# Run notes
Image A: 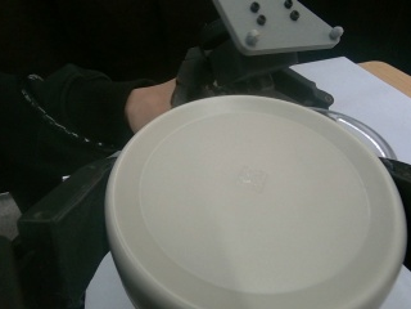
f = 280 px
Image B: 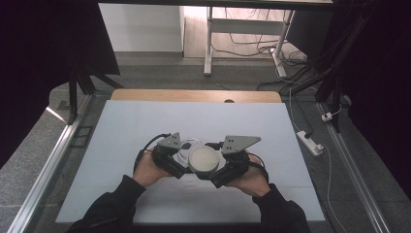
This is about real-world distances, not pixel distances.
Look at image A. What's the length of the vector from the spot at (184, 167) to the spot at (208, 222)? 2 centimetres
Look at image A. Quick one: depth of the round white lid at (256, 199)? 7 centimetres
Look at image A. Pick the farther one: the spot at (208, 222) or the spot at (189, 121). The spot at (189, 121)
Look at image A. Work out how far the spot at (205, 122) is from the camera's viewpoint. 9 centimetres
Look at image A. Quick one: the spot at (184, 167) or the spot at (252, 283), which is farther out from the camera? The spot at (184, 167)
